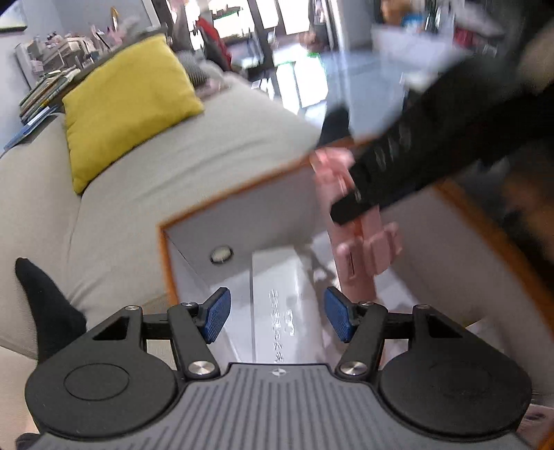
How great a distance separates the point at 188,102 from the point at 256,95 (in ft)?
0.559

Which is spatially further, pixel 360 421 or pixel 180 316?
pixel 180 316

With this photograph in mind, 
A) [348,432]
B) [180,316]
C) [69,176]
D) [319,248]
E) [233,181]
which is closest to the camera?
[348,432]

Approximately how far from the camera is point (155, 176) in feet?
1.462

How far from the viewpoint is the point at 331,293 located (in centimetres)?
12.4

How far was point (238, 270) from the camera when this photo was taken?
0.272 m

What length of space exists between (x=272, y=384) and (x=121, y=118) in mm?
744

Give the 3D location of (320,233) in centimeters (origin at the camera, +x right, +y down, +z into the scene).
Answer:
(4.3, -0.1, 26.6)

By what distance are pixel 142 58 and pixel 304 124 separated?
1.863 ft

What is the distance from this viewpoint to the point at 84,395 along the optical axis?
1.64 inches

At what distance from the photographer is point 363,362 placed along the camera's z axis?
0.064 m

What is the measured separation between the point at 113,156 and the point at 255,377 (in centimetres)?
72.0

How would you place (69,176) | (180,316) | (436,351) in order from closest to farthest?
(436,351), (180,316), (69,176)

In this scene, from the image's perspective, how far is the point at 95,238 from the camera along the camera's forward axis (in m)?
0.391

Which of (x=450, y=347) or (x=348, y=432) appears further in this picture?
(x=450, y=347)

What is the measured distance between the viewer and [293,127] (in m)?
0.432

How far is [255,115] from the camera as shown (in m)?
0.495

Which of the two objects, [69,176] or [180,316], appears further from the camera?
[69,176]

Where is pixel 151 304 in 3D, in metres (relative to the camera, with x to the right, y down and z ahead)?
(-0.149, 0.082, 0.276)

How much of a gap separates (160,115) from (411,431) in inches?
27.65

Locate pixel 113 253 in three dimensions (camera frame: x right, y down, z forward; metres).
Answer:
(-0.256, 0.028, 0.349)

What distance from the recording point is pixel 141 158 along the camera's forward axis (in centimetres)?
52.7
